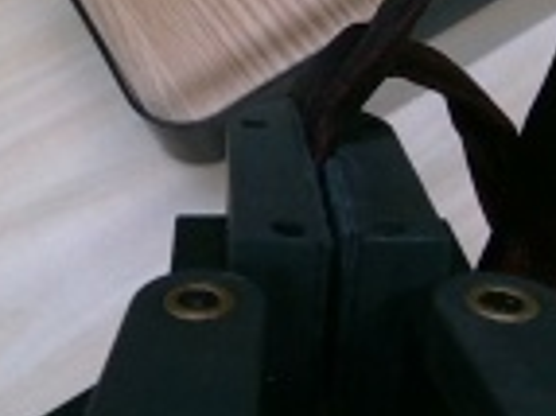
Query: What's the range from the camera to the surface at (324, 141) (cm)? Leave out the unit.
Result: 10.7
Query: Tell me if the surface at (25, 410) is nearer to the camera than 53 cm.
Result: Yes.
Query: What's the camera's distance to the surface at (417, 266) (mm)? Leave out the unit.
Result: 86
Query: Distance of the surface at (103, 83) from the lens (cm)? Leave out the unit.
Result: 26.7
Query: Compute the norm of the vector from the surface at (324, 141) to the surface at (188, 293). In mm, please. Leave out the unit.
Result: 36
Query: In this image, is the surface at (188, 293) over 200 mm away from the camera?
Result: No.
